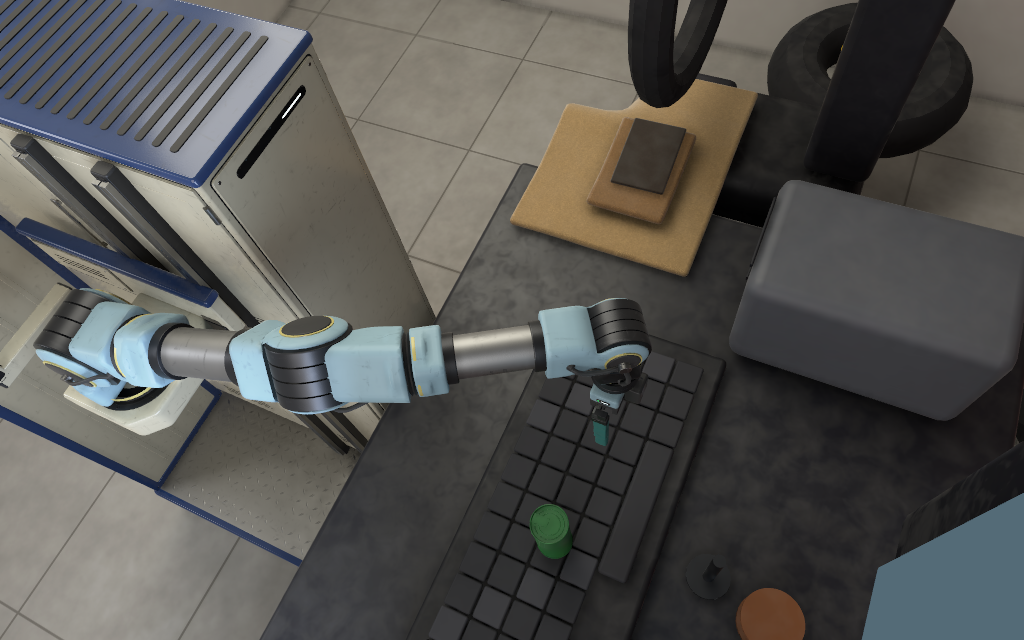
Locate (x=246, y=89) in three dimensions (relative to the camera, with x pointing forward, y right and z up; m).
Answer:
(0.879, -0.325, 0.282)

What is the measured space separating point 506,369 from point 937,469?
0.798m

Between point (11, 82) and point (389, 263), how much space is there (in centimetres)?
60.4

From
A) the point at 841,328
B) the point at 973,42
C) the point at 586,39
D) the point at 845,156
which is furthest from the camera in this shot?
the point at 586,39

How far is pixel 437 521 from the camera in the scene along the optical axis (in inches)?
48.19

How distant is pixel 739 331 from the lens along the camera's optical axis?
3.989ft

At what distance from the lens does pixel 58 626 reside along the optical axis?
2.061 meters

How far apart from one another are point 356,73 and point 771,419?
2389 mm

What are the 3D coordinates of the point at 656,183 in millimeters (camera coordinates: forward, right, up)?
(1427, 287, 271)

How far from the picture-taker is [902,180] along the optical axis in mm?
2419

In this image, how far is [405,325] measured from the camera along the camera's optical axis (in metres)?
1.452

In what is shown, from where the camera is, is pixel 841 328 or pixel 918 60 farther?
pixel 918 60

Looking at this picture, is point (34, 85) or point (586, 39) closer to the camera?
point (34, 85)

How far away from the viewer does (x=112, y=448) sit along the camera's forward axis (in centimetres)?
183.8

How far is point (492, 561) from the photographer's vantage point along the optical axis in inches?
45.41

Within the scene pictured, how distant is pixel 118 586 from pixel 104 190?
166.2 centimetres

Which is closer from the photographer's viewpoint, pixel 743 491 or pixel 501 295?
pixel 743 491

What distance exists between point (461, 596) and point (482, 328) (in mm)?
492

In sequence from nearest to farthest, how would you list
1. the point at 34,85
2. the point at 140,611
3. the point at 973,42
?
1. the point at 34,85
2. the point at 140,611
3. the point at 973,42

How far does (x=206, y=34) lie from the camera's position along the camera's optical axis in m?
0.934

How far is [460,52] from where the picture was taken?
2.973 meters

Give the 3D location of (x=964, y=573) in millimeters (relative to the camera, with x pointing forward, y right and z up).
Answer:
(471, 297, -166)

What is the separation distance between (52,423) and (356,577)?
3.058 feet
